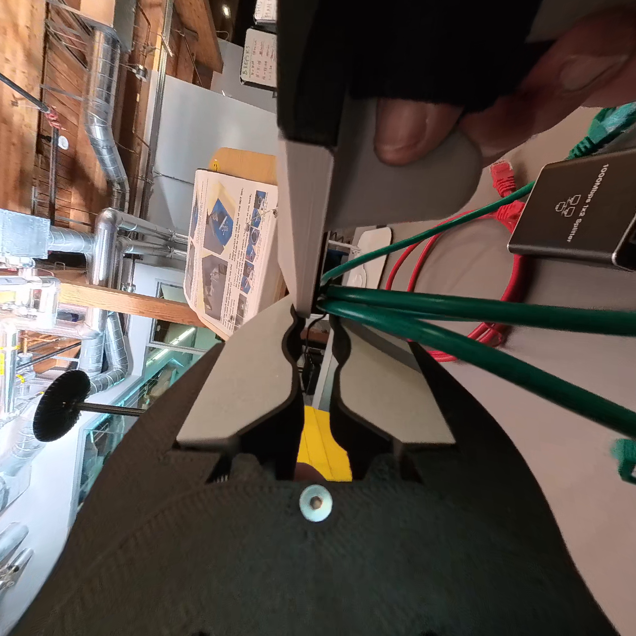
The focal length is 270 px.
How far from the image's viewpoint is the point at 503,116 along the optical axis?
0.261ft

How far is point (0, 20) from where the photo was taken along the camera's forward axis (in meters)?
2.042

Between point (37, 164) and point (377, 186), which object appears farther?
point (37, 164)

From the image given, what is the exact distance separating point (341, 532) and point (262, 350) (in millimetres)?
56

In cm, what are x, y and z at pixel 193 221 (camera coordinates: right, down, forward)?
(-27.1, -21.0, 58.0)

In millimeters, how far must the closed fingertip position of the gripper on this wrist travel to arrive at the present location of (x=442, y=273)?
184

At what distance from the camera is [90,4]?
7.481 ft

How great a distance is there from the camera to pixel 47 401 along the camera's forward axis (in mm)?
1443

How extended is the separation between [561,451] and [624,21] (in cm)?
17.2

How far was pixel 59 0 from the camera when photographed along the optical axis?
8.191 feet

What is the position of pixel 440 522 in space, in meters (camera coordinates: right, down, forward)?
(0.021, 0.035, 0.046)

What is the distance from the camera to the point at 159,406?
7.1cm

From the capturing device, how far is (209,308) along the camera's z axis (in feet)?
1.807

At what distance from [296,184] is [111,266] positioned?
3389mm

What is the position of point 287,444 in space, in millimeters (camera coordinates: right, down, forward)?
(-9, 36, 76)

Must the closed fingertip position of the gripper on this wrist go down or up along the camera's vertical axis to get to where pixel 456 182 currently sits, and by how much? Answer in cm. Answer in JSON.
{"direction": "up", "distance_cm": 2.9}

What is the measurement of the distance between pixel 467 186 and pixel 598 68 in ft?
0.141

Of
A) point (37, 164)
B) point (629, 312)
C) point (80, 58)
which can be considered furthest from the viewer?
point (80, 58)

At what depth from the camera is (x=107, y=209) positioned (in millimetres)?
2592

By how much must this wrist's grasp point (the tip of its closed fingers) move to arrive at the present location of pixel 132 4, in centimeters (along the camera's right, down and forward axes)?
(-172.1, -289.7, 233.5)

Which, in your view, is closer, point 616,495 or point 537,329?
point 616,495

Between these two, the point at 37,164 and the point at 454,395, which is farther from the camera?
the point at 37,164

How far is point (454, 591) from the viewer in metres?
0.039

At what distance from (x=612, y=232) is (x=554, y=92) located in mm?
83

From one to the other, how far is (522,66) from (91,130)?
370.4 centimetres

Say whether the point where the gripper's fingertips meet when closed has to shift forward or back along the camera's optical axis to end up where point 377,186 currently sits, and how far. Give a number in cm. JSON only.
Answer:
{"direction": "back", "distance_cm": 6.3}

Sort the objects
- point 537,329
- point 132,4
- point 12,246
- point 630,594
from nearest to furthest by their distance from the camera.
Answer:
point 630,594
point 537,329
point 12,246
point 132,4
